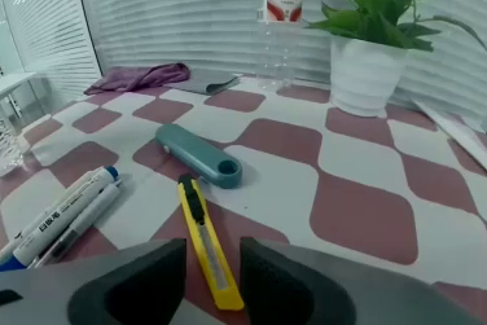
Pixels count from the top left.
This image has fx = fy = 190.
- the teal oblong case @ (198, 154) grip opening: 3 centimeters
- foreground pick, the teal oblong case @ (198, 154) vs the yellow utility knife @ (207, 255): the yellow utility knife
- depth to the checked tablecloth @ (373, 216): 12 centimeters
